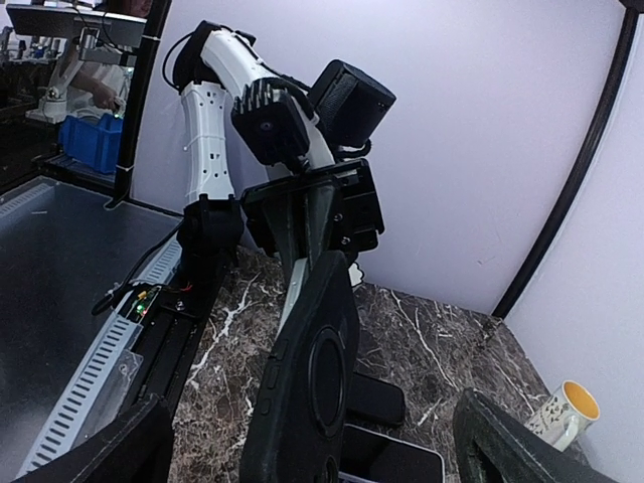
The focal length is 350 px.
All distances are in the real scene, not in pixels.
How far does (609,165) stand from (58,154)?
1438 millimetres

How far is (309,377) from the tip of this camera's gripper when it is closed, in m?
0.037

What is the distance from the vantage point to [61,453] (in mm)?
227

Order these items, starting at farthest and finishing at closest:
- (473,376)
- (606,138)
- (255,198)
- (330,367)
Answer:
(606,138)
(473,376)
(255,198)
(330,367)

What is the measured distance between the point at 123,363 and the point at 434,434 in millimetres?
423

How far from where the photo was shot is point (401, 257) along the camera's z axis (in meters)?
0.793

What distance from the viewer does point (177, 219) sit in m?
0.706

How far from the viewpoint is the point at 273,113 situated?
0.184 meters

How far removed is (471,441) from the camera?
0.083 meters

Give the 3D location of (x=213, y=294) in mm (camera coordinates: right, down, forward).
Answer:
(-160, 84, 539)

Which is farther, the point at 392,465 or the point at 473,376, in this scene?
the point at 473,376

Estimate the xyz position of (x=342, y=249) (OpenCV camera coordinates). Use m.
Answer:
(0.021, 0.005, 0.245)

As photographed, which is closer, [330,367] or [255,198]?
[330,367]

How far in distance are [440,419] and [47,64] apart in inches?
157.55

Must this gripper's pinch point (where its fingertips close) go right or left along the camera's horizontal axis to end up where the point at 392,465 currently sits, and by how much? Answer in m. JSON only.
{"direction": "right", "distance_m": 0.095}

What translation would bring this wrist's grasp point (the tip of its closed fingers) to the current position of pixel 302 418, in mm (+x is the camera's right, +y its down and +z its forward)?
(-4, 12, 22)

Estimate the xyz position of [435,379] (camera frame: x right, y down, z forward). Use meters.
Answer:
(0.206, 0.231, 0.524)

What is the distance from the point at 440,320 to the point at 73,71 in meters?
1.339

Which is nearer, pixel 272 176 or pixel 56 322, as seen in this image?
pixel 272 176

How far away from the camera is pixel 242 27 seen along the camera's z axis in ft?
1.885

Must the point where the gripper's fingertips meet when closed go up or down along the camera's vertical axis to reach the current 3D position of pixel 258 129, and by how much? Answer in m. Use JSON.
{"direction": "up", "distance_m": 0.118}

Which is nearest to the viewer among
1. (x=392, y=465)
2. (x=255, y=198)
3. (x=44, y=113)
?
(x=255, y=198)

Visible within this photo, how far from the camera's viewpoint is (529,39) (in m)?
0.579

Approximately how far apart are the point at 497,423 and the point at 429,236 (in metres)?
0.740

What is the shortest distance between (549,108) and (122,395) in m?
0.976

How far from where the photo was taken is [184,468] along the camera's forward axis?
27.7 cm

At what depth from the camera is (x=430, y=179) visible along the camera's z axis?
71.6cm
